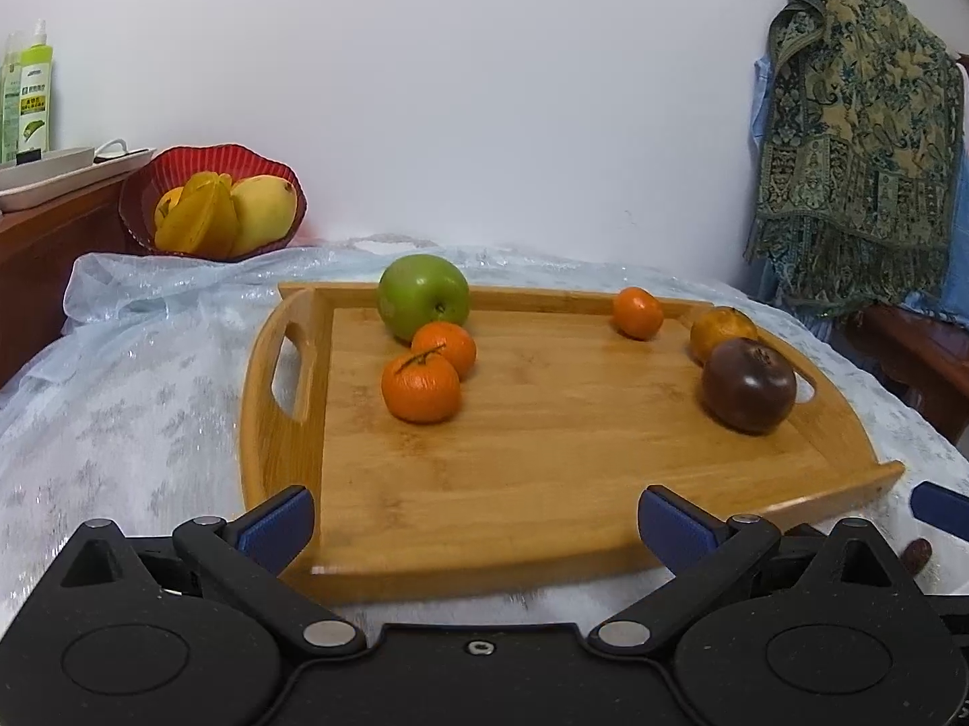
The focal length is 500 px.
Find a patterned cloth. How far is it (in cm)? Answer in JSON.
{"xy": [866, 138], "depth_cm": 60.8}
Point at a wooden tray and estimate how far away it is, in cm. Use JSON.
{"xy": [550, 468], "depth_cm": 23.7}
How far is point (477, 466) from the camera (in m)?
0.232
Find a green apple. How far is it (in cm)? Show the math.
Pixel: (423, 295)
Edges: (378, 308), (467, 281)
Size in the image = sqrt((467 - 378)^2 + (308 - 281)^2) = 93 px
True size: about 5.8 cm
Depth = focal length * true size / size in the image = 500 * 5.8 / 93 = 31.2 cm
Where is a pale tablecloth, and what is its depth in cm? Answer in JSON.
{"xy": [112, 428], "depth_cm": 22.8}
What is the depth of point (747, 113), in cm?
66.7
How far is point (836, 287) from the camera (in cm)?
67.1
